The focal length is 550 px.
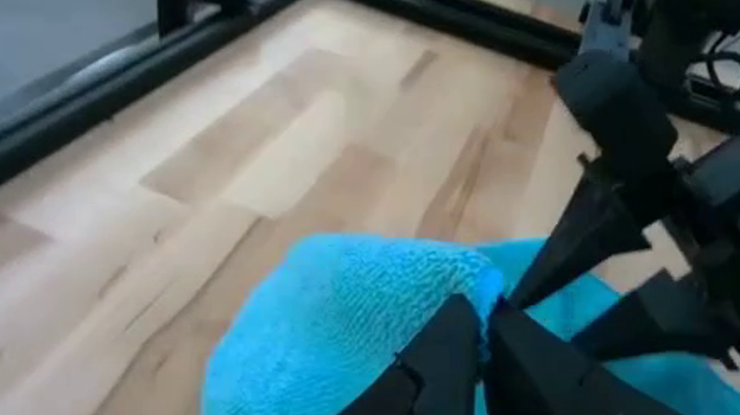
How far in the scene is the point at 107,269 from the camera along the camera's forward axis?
290 millimetres

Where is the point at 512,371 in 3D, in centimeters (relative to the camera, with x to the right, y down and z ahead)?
(2.0, 2.3, 7.5)

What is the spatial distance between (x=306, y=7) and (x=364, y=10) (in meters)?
0.058

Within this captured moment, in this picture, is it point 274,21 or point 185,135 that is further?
point 274,21

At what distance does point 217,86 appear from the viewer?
0.425 metres

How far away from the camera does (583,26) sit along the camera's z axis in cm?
58.6

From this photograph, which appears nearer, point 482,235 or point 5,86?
point 482,235

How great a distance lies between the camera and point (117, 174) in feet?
1.118

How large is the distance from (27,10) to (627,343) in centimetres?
254.7

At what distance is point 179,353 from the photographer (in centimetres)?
26.0

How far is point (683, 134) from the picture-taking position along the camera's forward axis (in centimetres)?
48.5

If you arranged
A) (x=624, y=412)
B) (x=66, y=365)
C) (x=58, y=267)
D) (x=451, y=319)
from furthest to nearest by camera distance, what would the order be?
1. (x=58, y=267)
2. (x=66, y=365)
3. (x=451, y=319)
4. (x=624, y=412)

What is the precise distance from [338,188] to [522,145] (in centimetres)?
16.3

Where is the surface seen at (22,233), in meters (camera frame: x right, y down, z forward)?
(-0.177, 0.014, 0.299)

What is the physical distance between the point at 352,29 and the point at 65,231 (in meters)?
0.326

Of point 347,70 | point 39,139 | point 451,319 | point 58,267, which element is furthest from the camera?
point 347,70

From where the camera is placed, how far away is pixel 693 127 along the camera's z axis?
496 millimetres

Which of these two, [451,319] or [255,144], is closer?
[451,319]

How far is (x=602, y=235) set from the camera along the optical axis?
0.724 feet

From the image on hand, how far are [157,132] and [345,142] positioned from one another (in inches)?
4.86

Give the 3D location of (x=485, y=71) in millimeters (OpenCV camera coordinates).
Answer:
(111, -129, 514)

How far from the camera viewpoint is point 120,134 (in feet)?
1.209

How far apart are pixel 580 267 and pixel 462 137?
0.211 m
